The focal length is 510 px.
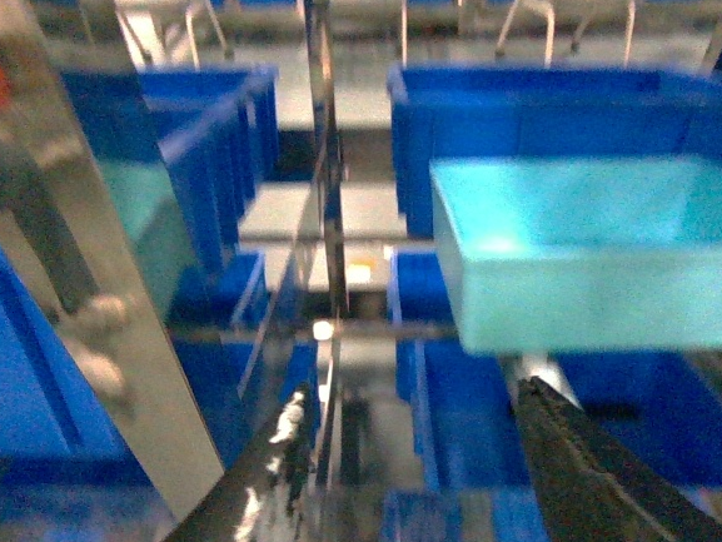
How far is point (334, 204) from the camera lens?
91.6 cm

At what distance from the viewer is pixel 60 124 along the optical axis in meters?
0.127

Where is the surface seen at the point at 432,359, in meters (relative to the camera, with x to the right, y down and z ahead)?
(0.117, 0.147, 0.830)

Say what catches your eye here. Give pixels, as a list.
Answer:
- turquoise bin (602,255)

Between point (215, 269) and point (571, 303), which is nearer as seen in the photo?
point (571, 303)

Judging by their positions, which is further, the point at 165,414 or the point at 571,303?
the point at 571,303

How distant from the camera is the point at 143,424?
205mm

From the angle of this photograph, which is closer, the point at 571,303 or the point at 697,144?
the point at 571,303

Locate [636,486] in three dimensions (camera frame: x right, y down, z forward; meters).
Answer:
(0.038, 0.029, 0.067)

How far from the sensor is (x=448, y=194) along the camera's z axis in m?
0.594

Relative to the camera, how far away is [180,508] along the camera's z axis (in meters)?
0.250

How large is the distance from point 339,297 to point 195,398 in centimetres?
91.1

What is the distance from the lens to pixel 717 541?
6.0 centimetres

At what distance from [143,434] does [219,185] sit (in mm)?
394

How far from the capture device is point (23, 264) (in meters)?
0.154

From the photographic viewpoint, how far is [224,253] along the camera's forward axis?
1.884ft

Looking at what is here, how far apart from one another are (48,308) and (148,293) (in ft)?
0.113

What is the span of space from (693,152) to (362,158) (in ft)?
1.792
